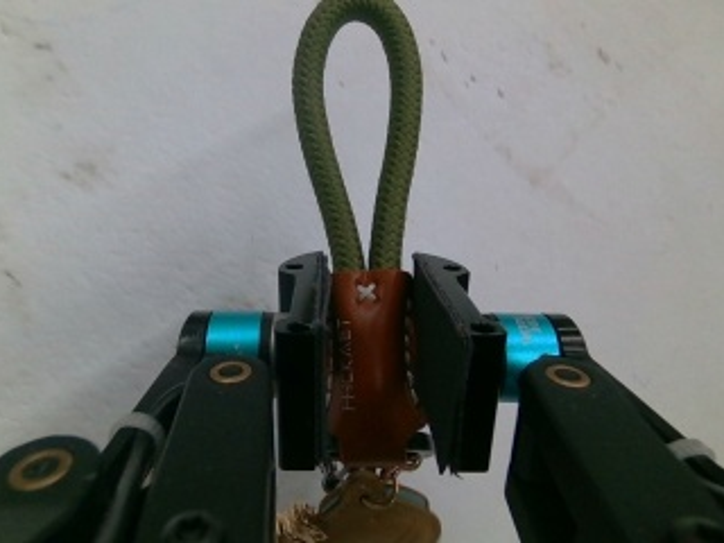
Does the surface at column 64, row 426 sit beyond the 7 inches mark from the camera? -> no
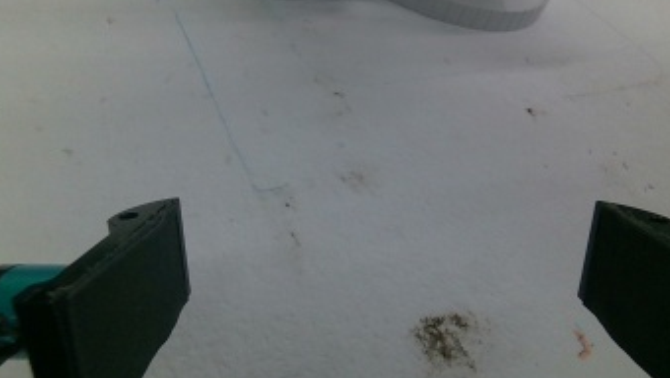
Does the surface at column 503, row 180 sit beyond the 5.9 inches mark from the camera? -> yes
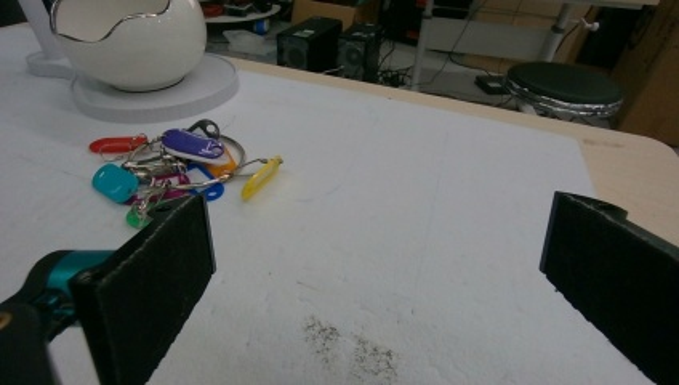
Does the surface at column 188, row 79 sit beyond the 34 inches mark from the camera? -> no
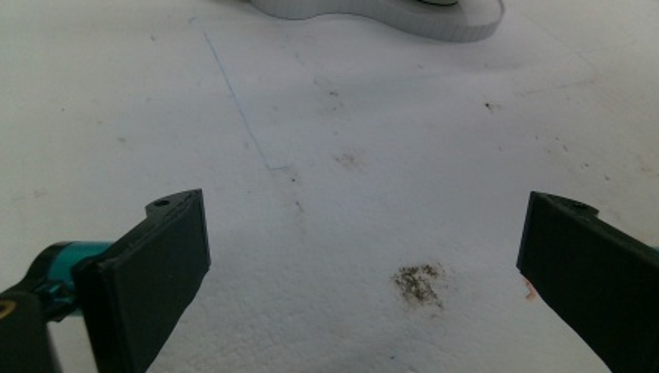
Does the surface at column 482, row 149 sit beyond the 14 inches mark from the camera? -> no
